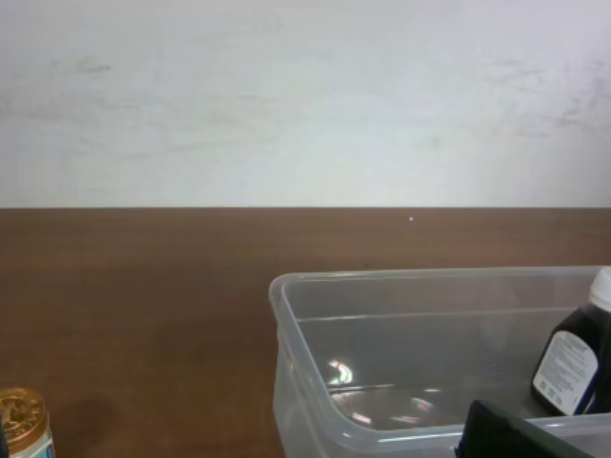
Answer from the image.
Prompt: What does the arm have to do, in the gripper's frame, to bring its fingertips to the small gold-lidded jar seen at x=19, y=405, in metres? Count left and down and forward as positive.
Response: (0.116, 0.106, 0.119)

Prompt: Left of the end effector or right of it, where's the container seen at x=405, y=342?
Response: right

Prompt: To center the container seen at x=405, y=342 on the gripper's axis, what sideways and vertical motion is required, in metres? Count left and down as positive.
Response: (-0.118, 0.125)

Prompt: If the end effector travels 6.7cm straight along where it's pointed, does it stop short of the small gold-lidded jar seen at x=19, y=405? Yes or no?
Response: Yes.

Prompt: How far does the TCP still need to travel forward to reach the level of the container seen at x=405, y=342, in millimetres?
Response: 202

